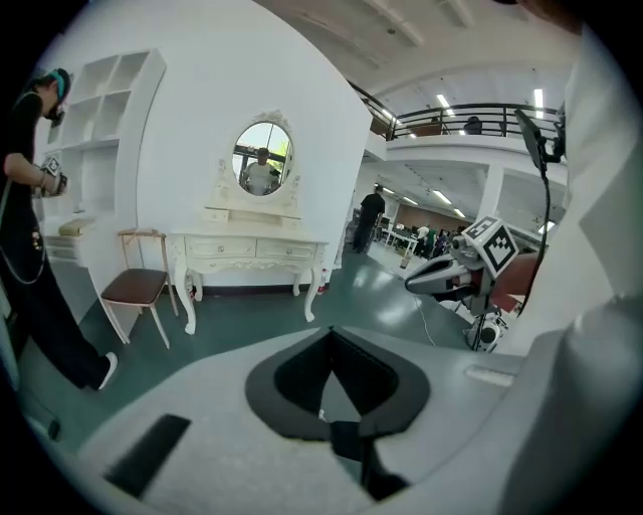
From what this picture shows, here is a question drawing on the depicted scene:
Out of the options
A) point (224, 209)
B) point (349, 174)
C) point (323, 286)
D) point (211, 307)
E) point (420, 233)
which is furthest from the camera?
point (420, 233)

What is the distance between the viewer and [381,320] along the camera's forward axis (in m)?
1.660

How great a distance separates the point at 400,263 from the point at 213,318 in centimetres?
534.4

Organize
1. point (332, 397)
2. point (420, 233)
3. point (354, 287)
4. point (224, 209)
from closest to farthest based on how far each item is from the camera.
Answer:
point (332, 397)
point (224, 209)
point (354, 287)
point (420, 233)

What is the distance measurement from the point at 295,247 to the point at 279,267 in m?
0.176

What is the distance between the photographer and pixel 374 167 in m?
4.750

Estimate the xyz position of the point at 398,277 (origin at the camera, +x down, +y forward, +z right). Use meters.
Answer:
(0.471, 3.334, 1.723)

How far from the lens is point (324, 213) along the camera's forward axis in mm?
1558

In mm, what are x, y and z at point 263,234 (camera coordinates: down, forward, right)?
(-141, 922, -388)

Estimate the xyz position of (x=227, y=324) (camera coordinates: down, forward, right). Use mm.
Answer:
(552, 1060, -794)

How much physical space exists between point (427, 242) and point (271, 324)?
7504 mm

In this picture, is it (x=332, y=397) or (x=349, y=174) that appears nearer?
(x=332, y=397)

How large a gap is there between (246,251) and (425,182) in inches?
225.79

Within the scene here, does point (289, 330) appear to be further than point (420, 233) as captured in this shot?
No

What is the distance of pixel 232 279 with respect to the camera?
135.6 centimetres

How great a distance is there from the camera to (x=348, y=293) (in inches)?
82.16

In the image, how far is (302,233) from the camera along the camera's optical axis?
3.870ft

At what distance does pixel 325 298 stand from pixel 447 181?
4.821 m

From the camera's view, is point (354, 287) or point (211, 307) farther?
point (354, 287)

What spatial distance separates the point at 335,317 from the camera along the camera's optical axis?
1.538m

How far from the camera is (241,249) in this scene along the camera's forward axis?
877 mm

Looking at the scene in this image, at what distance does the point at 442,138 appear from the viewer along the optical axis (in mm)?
2133

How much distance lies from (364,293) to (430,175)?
4185mm
